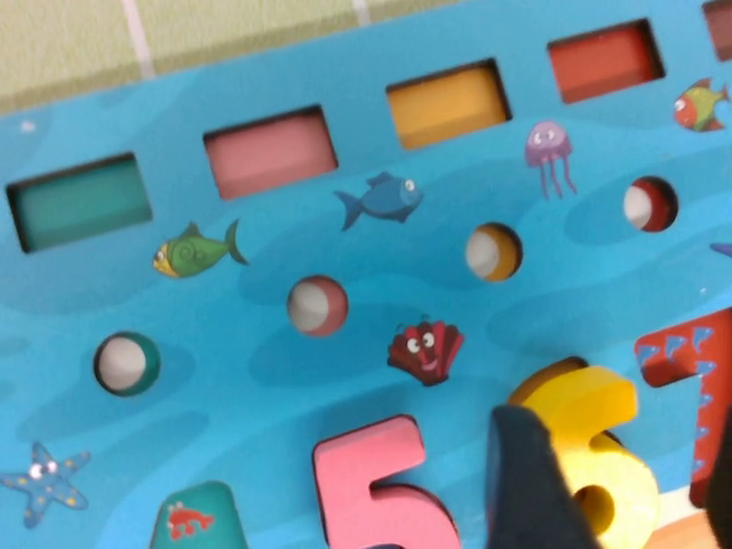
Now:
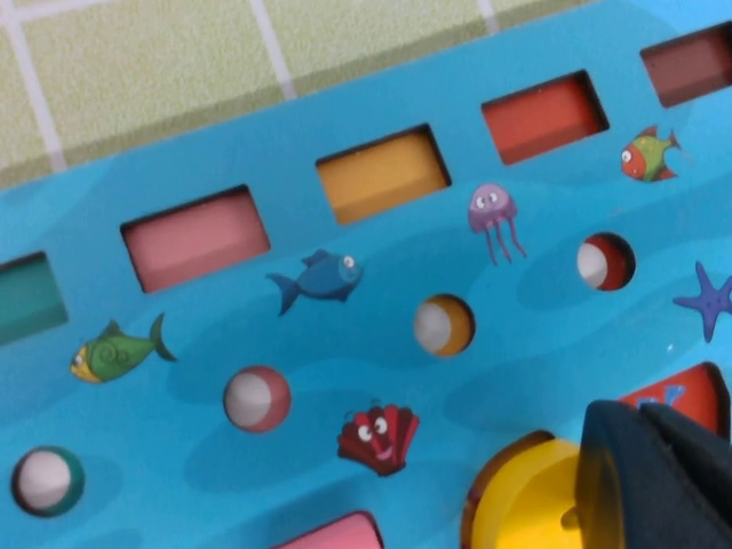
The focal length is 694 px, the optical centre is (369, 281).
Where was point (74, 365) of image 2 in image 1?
[156, 260]
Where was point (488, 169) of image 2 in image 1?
[548, 107]
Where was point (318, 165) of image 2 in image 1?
[388, 91]
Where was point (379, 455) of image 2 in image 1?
[424, 367]
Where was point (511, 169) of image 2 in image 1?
[570, 109]
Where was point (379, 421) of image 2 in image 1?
[427, 336]
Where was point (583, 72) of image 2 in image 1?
[646, 20]
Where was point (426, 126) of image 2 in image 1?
[492, 60]
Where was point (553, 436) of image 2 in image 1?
[586, 363]
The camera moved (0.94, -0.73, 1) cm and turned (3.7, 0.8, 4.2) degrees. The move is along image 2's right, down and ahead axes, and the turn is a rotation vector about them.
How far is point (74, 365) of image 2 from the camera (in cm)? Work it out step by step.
In image 1: (156, 260)
Lens distortion: small
Corrected for the turn = (156, 260) rotated by (-3.7, -0.8, -4.2) degrees = (146, 321)
Disparity in x = 146 - 74 = 72 px
Pixels from centre = 146 - 369 = -223 px
Depth = (focal length * move right - pixels from centre * move ahead) / disparity = (694 * 0.94 - (-223) * 1) / 72 = (652.36 - (-223)) / 72 = 875.36 / 72 = 12.2 cm
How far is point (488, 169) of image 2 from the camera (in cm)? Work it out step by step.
In image 1: (548, 107)
Lens distortion: small
Corrected for the turn = (548, 107) rotated by (-3.7, -0.8, -4.2) degrees = (524, 142)
Disparity in x = 524 - 488 = 36 px
Pixels from centre = 524 - 369 = 155 px
Depth = (focal length * move right - pixels from centre * move ahead) / disparity = (694 * 0.94 - 155 * 1) / 36 = (652.36 - 155) / 36 = 497.36 / 36 = 13.8 cm
